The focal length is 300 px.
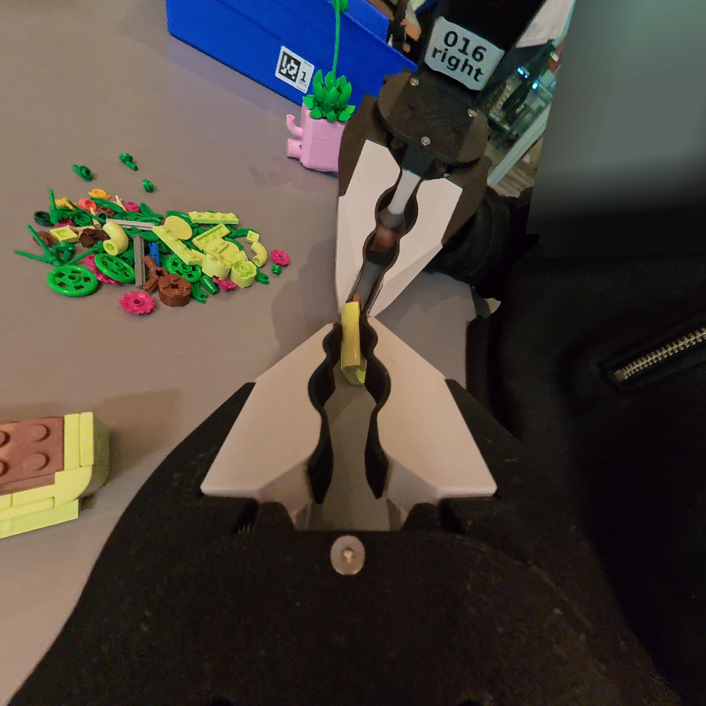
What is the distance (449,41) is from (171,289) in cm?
20.3

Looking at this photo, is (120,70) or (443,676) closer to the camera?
(443,676)

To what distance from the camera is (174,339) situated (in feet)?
0.528

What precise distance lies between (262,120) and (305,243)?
0.620 feet

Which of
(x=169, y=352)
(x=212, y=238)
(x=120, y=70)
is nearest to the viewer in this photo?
(x=169, y=352)

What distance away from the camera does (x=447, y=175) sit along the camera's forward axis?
180 mm

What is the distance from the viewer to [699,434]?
14.0cm

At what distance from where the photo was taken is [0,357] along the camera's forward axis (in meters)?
0.123

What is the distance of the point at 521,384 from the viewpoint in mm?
226

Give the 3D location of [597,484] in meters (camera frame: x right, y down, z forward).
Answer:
(0.140, 0.075, 0.169)

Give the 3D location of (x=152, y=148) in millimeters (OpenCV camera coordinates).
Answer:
(-153, -156, 226)

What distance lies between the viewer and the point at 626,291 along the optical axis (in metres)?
0.192

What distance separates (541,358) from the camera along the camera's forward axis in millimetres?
227

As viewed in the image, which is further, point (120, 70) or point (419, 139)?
point (120, 70)

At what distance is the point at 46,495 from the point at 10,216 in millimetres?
160

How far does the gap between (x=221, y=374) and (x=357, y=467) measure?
94 mm

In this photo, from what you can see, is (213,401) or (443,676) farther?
(213,401)

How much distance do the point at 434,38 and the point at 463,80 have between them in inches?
1.11

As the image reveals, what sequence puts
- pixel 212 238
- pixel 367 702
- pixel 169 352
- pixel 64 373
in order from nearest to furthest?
pixel 367 702, pixel 64 373, pixel 169 352, pixel 212 238

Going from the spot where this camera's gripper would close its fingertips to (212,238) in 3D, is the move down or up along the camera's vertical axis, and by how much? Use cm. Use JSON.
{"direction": "up", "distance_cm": 6.2}

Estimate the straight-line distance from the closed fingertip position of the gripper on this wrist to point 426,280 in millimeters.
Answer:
198

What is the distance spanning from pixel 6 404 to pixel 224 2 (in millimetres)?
427

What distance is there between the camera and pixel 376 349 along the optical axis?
0.112 m

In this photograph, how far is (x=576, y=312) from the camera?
0.707 ft

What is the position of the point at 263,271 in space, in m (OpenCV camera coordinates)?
(-0.065, -0.060, 0.217)

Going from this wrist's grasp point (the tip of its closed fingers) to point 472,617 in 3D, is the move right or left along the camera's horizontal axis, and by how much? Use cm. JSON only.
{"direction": "right", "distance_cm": 1.8}

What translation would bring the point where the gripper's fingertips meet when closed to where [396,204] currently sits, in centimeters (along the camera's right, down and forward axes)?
(3.0, -9.0, 5.5)
